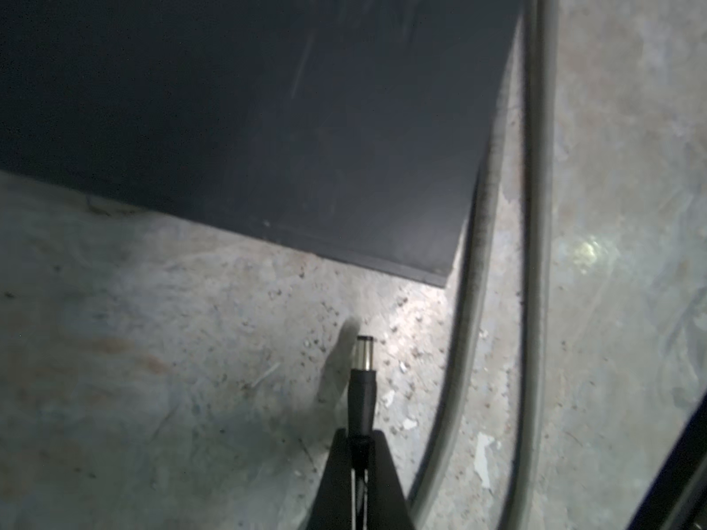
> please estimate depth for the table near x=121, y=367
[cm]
8.7 centimeters
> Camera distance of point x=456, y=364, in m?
0.103 meters
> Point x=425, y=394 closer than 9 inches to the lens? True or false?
true
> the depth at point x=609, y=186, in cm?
11.1 centimeters
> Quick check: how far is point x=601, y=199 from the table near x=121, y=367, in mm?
170 millimeters
